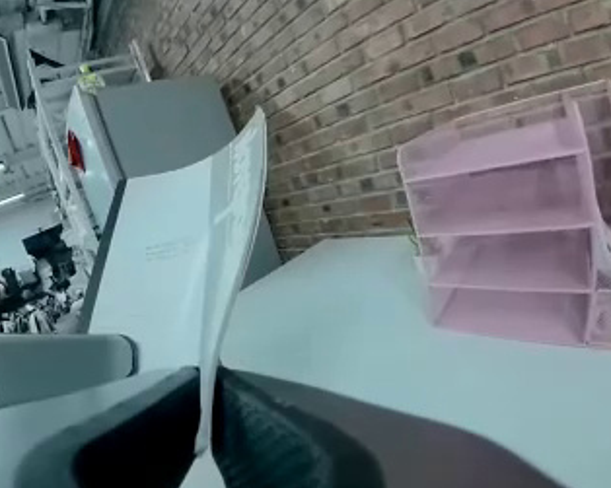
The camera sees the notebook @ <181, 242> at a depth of 5.9 inches.
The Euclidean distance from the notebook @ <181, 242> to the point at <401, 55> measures 30.4 inches.
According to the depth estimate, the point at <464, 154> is 18.0 inches from the camera.
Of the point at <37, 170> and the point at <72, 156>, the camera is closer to the point at <72, 156>.
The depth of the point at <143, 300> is 5.6 inches.
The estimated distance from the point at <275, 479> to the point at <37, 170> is 173.1 inches.
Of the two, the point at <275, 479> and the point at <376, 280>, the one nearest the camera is the point at <275, 479>.
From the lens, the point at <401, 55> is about 26.7 inches away.
